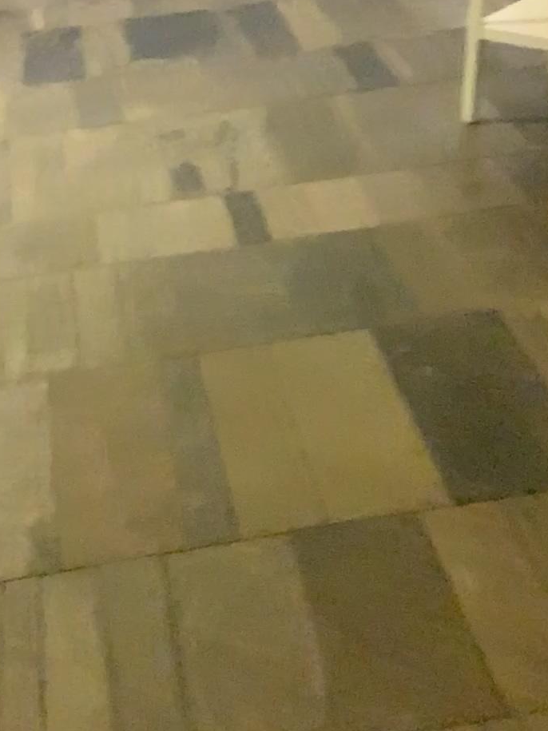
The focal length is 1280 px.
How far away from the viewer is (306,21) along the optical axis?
442cm

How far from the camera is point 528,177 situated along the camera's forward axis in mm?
3283

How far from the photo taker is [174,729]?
1.86 meters

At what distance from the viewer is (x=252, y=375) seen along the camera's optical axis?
8.51 feet

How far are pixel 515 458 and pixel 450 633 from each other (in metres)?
0.45

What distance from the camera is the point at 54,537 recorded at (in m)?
2.23

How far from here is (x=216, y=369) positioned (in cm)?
262

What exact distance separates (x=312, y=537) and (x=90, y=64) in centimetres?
251

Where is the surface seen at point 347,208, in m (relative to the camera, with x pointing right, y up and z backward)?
(0.19, 0.40, -3.21)

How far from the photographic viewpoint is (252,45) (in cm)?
426

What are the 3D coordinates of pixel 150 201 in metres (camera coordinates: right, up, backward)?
(-0.32, 0.43, -3.32)

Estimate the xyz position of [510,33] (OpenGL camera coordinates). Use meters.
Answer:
(0.64, 0.90, -3.42)

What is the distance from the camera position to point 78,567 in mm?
2160

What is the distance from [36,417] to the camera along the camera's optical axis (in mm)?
2531
